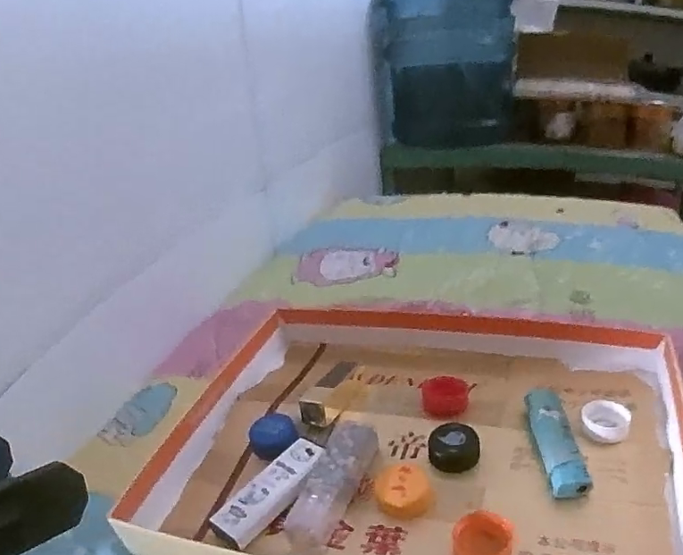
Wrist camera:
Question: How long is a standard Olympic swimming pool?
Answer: 50 meters

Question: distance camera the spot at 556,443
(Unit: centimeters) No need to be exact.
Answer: about 28 centimetres

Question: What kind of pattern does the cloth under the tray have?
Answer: It has pastel stripes with cartoon animals on them.

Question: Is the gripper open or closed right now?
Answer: Can't tell from this view

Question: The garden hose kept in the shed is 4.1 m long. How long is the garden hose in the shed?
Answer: The garden hose is 4.1 m long.

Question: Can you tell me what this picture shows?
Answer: A shallow box holding bottle caps, a lighter and other small items sits on a colorful cloth, with a large blue water jug and shelves in the background.

